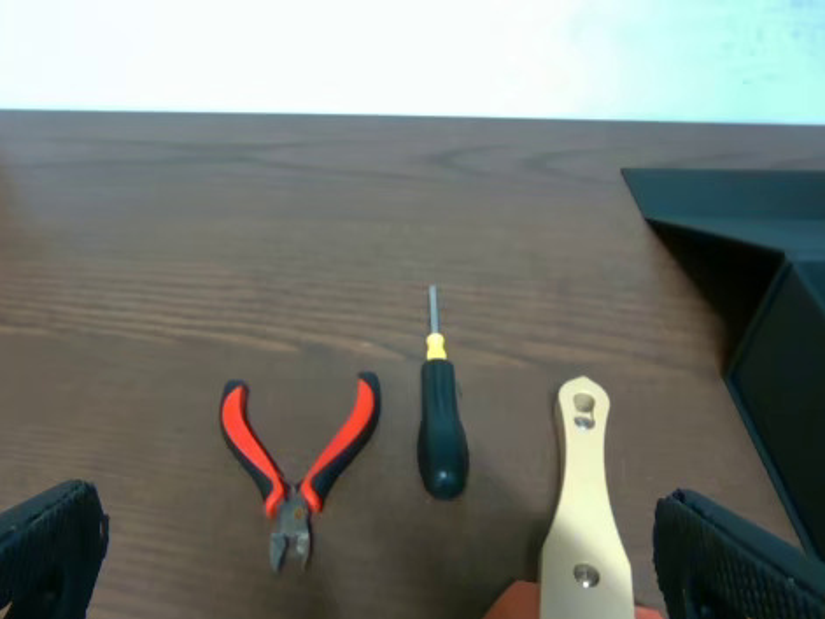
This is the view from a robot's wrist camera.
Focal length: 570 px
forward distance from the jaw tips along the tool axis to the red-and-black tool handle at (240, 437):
153 millimeters
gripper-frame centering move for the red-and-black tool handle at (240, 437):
left by 69 millimeters, down by 103 millimeters
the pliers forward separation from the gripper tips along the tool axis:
123 millimeters
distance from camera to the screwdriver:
265 millimeters
